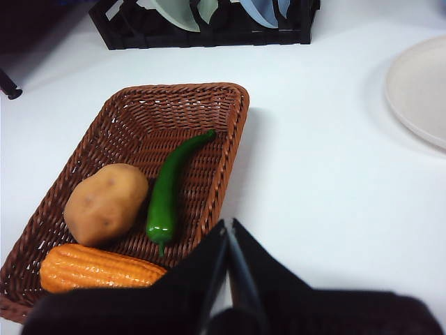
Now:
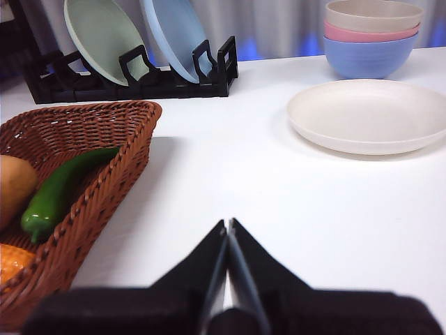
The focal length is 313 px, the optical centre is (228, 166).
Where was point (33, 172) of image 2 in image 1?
[143, 176]
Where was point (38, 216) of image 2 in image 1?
[159, 228]
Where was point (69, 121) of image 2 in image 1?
[157, 101]
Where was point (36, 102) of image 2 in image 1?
[109, 48]
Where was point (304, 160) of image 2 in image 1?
[401, 155]
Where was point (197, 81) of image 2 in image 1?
[275, 26]
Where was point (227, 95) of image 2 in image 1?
[309, 41]
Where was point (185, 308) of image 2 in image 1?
on the gripper
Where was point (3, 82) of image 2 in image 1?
[67, 11]
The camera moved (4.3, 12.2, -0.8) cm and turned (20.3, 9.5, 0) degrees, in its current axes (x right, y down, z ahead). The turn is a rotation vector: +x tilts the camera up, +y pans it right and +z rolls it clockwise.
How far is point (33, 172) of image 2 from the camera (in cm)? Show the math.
Same point in image 1: (143, 176)
Lens distortion: small
Corrected for the turn = (143, 176) rotated by (-20.3, -9.5, 0) degrees = (74, 298)
Disparity in y = 298 - 172 = 126 px
Pixels from centre = 298 - 166 = 132 px
Depth = (focal length × move down - pixels from centre × move ahead) / disparity = (313 × 12.2 - 132 × (-0.8)) / 126 = (3818.6 - (-105.6)) / 126 = 3924.2 / 126 = 31.1 cm
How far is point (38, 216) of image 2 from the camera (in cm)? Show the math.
Same point in image 1: (159, 228)
Lens distortion: small
Corrected for the turn = (159, 228) rotated by (-20.3, -9.5, 0) degrees = (86, 366)
Disparity in y = 366 - 216 = 150 px
Pixels from centre = 366 - 166 = 200 px
Depth = (focal length × move down - pixels from centre × move ahead) / disparity = (313 × 12.2 - 200 × (-0.8)) / 150 = (3818.6 - (-160)) / 150 = 3978.6 / 150 = 26.5 cm
